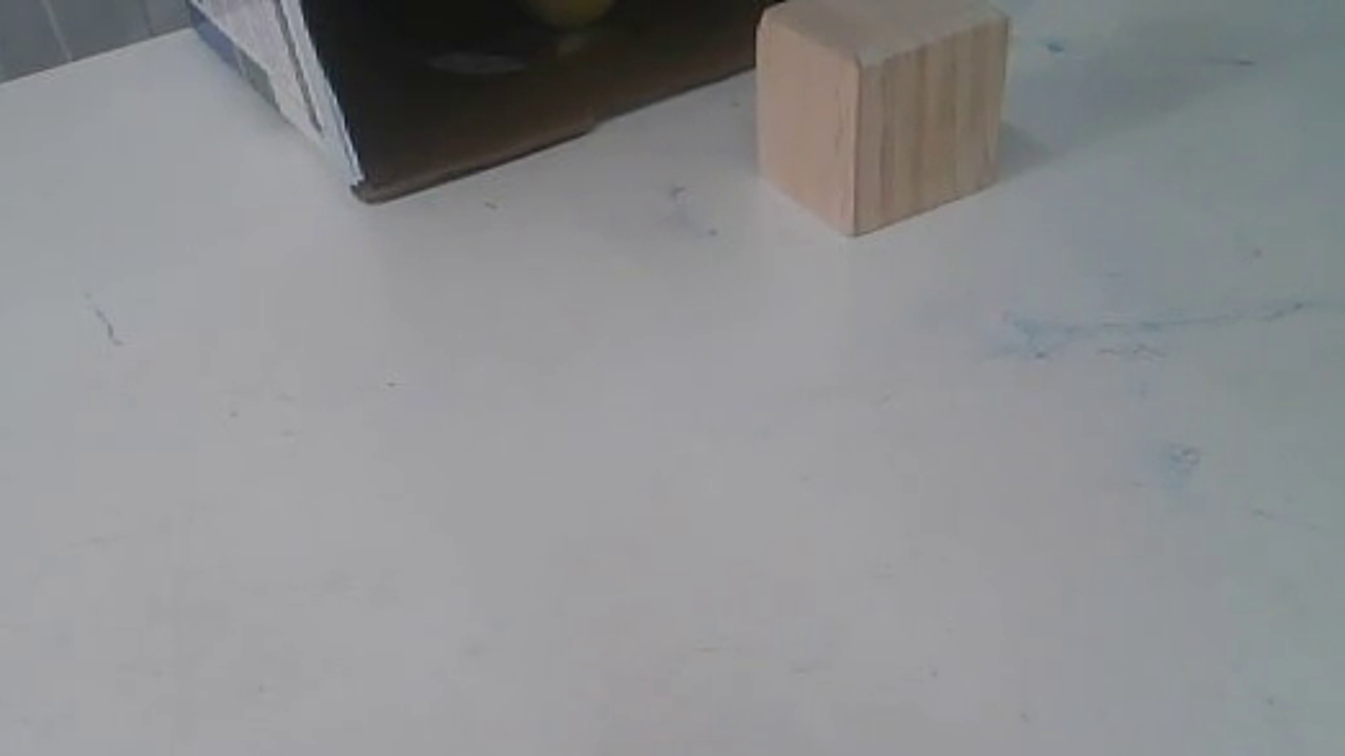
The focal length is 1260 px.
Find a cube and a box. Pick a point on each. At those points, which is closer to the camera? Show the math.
Cube: at (883, 109), depth ≈ 42.0 cm
Box: at (299, 65), depth ≈ 47.3 cm
Compare the depths: 42.0 < 47.3
Closer: cube
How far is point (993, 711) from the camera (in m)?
0.286
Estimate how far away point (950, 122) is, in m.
0.435
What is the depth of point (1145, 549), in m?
0.319
